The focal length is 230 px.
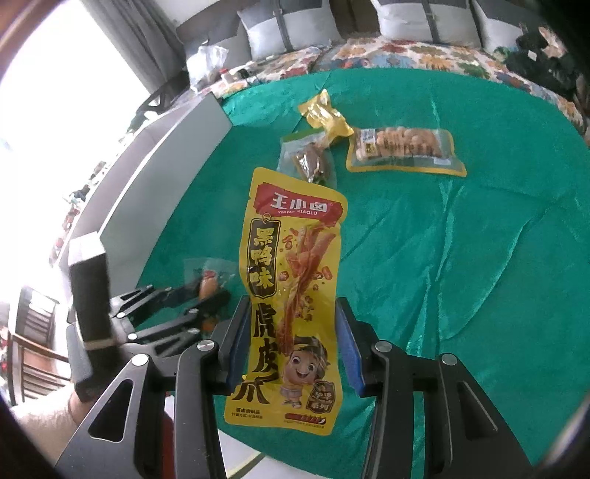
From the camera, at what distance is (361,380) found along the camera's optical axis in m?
0.06

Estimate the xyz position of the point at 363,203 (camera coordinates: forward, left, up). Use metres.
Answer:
(0.240, -0.079, 0.043)

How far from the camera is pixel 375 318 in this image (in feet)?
0.59

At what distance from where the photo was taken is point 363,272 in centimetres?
20.4

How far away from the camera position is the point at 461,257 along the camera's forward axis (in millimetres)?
172

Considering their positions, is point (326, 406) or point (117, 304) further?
point (117, 304)

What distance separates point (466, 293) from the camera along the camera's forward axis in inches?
6.15

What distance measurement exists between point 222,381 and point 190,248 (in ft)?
0.90

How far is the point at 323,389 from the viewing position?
9.8cm

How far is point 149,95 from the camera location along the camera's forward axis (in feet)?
4.34

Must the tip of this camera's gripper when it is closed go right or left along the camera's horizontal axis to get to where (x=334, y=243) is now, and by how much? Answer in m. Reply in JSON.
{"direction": "right", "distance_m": 0.022}

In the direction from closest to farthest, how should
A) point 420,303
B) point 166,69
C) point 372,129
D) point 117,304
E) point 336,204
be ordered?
1. point 336,204
2. point 420,303
3. point 117,304
4. point 372,129
5. point 166,69

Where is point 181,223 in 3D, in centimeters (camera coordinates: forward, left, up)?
(34.1, 17.9, 3.3)

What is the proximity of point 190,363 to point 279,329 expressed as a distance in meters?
0.05

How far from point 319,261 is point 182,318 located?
0.14 metres

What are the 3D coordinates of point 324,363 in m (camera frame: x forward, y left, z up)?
(0.105, -0.017, -0.061)

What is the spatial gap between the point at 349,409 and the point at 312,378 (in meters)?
0.09

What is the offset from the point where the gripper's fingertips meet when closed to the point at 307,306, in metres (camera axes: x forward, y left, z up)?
(-0.014, -0.007, 0.004)

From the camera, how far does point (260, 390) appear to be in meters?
0.10

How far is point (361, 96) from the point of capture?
1.160ft

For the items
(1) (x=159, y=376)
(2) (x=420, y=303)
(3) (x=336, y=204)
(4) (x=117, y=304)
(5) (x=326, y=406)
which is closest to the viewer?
(1) (x=159, y=376)

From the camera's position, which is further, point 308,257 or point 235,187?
point 235,187

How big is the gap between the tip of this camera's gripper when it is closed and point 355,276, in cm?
9.6

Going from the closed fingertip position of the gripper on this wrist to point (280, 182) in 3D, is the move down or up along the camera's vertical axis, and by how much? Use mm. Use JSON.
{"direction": "up", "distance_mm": 72}

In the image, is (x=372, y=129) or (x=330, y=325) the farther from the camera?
(x=372, y=129)

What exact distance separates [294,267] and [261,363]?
5.4cm

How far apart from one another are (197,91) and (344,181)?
4.651ft
